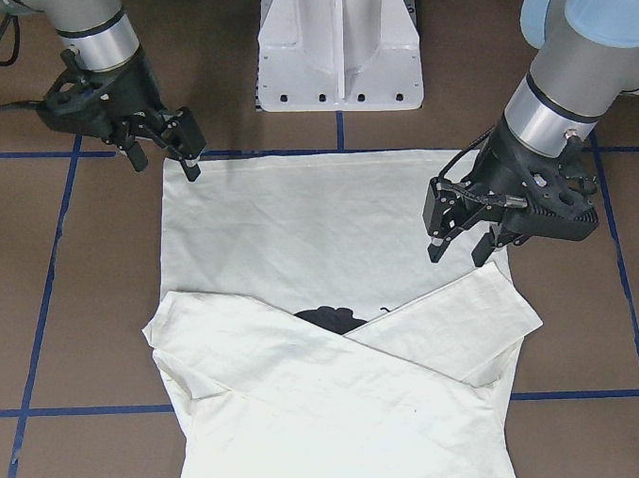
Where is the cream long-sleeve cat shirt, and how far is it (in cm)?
(337, 422), 81.6 cm
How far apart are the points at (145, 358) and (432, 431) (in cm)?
38.3
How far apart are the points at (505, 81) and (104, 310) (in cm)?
71.8
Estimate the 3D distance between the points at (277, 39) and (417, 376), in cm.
60.5
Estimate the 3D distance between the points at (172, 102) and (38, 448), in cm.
55.5
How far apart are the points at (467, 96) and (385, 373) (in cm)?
50.3
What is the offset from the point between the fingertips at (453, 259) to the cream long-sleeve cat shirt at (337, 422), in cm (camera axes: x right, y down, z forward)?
-13.7, 19.8, 8.8
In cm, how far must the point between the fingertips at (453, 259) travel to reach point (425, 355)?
18.1
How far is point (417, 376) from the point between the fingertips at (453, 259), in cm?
18.6
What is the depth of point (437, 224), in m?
0.657
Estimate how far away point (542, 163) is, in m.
0.556
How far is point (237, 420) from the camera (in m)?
0.807
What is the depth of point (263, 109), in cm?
101.8
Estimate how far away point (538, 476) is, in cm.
80.8
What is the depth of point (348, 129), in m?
1.019
